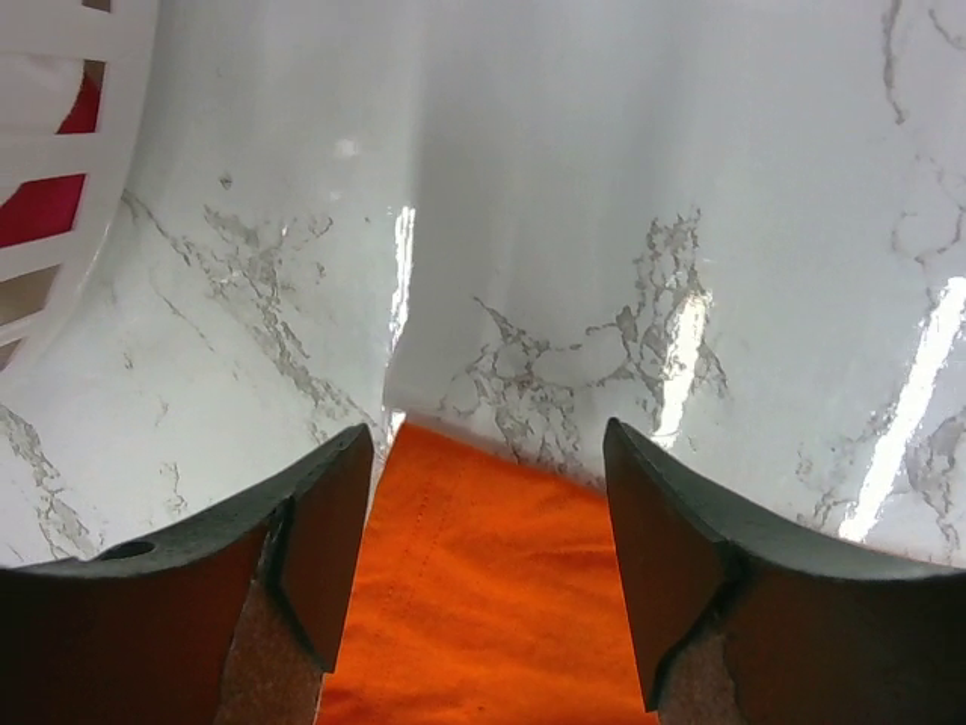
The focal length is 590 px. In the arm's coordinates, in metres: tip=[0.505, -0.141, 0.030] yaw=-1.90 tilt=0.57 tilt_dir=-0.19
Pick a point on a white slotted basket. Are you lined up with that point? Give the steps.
White slotted basket: pixel (62, 29)
Going straight down, the gripper lands at: (489, 417)
Gap right in the image ~ -0.068 m
Gap up in the image ~ 0.088 m
Image right, in the arm's axes = (cos(yaw), sin(yaw)) = (cos(-1.90), sin(-1.90)) = (-0.323, -0.946)
Image up, in the arm's axes = (-sin(yaw), cos(yaw)) = (0.946, -0.323)
Move = gap right * image right + gap up * image up = -0.068 * (-0.323, -0.946) + 0.088 * (0.946, -0.323) = (0.105, 0.036) m
New position = tip + move = (0.505, -0.141) + (0.105, 0.036) = (0.610, -0.105) m
Length of the move = sqrt(0.105**2 + 0.036**2) = 0.111 m
Lined up (within 0.02 m)? 0.111 >= 0.02, so no
